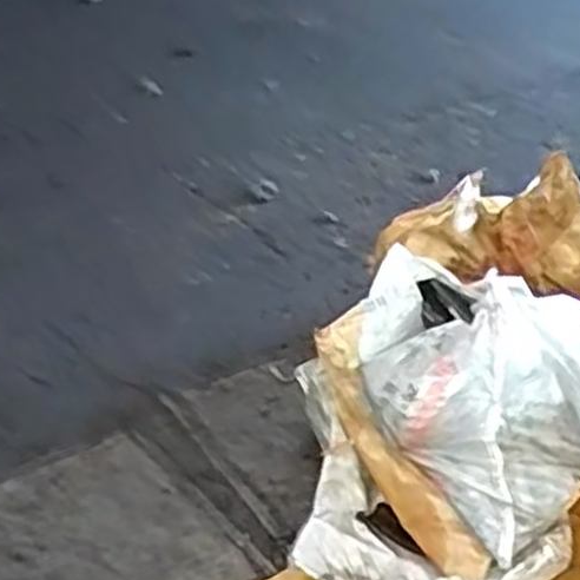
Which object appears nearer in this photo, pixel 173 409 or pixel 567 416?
pixel 567 416

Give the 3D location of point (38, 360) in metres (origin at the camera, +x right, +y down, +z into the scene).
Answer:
(-0.400, 0.113, 1.471)

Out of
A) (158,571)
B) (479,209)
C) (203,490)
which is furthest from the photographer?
(479,209)

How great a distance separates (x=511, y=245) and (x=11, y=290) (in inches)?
32.95

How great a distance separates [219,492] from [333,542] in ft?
0.705

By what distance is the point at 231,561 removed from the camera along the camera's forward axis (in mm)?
1210

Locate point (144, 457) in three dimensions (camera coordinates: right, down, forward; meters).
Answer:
(-0.215, 0.250, 1.352)

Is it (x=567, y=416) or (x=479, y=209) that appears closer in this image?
(x=567, y=416)

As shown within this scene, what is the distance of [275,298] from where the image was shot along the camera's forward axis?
1.712 meters

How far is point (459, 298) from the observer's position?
138.9 cm

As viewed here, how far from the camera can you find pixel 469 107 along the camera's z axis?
2591 mm

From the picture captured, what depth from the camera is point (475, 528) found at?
47.04 inches

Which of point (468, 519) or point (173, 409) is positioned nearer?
point (468, 519)

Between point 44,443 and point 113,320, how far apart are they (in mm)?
303

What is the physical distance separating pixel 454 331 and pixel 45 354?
0.664m

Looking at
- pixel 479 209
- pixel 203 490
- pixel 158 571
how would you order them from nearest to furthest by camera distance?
pixel 158 571 → pixel 203 490 → pixel 479 209

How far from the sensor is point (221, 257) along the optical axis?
71.92 inches

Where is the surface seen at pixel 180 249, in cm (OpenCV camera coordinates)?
(-21.6, -8.0, 182.6)

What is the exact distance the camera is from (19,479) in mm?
1283

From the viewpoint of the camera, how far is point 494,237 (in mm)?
1411

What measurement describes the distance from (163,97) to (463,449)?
1.475m

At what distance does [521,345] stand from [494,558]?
29.2 cm

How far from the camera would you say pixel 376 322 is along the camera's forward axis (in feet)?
4.199
